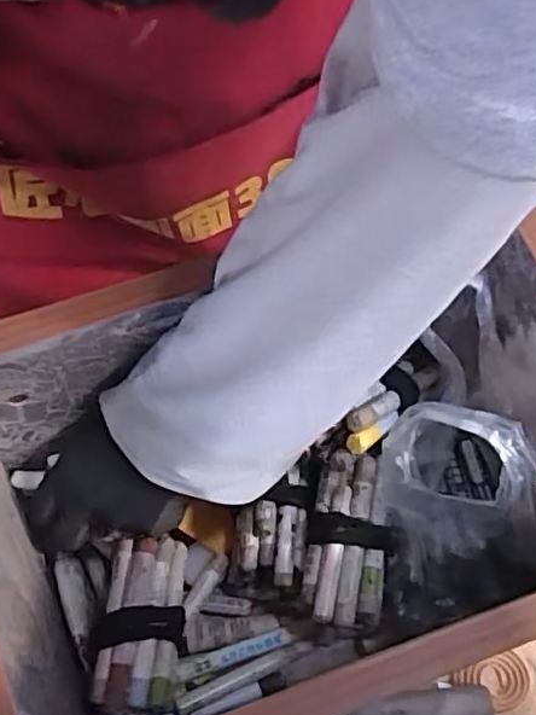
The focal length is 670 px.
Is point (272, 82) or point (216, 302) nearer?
point (216, 302)

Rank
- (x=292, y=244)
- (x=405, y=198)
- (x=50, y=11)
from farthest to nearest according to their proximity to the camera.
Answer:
(x=50, y=11), (x=292, y=244), (x=405, y=198)

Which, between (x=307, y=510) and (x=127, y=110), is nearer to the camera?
(x=127, y=110)

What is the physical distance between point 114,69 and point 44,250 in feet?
0.58

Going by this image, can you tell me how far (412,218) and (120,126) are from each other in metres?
0.21

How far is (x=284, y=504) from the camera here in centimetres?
43.6

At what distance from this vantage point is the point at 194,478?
0.36 metres

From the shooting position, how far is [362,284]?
0.26 m

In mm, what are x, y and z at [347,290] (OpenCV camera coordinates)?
(29, -22, 267)

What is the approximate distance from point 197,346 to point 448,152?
0.470ft

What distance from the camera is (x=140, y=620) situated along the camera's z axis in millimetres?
380

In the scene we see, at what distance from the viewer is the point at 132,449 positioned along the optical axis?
37.7cm

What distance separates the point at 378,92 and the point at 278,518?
26.6 cm

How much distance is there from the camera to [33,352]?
0.35 meters

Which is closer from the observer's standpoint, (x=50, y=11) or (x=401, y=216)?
(x=401, y=216)

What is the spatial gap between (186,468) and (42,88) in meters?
0.21

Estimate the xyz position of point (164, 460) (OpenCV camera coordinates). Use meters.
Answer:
(-0.057, 0.058, 0.363)

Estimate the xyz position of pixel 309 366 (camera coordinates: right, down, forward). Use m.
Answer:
(0.017, 0.006, 0.291)

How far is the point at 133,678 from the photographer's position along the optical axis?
1.185ft

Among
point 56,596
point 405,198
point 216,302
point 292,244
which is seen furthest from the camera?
point 56,596

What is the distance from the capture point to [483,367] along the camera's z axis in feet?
1.38

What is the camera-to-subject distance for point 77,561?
1.461 ft

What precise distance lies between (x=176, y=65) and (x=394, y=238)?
0.19 m
